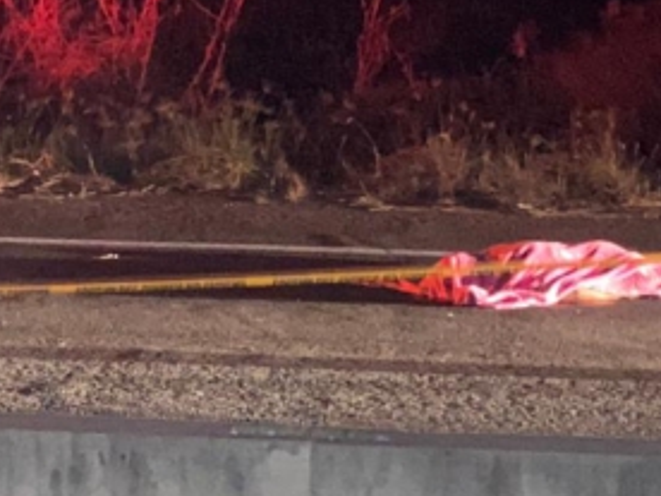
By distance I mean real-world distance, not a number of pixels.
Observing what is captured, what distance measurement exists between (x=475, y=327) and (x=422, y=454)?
5.47m

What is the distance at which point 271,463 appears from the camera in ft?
12.9

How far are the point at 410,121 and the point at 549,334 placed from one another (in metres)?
6.87

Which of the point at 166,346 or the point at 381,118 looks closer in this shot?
the point at 166,346

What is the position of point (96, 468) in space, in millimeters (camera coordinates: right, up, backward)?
(-433, -410, -3944)

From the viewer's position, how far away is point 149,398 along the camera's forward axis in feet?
25.4

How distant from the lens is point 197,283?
10.3 meters

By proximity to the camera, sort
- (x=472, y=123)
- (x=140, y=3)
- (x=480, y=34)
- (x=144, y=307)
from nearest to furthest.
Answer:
(x=144, y=307) < (x=472, y=123) < (x=140, y=3) < (x=480, y=34)

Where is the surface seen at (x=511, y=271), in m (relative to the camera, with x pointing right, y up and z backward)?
(0.85, -0.11, -10.20)

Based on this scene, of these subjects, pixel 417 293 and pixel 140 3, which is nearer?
pixel 417 293

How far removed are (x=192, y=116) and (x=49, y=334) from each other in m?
6.89

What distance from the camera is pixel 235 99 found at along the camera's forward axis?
704 inches

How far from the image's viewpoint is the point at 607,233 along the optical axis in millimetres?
12640

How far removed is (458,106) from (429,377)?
8216 millimetres

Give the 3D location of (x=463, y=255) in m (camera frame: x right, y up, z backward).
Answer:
(0.65, -0.04, -10.56)

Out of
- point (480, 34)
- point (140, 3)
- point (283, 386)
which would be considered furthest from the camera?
point (480, 34)

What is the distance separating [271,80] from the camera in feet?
66.3

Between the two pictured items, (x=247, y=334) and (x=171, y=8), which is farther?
(x=171, y=8)

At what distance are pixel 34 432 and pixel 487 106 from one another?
13173 mm

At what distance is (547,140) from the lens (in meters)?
15.8

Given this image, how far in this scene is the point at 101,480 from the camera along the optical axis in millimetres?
3944

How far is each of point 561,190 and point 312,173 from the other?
5.92ft

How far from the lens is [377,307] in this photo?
982 centimetres
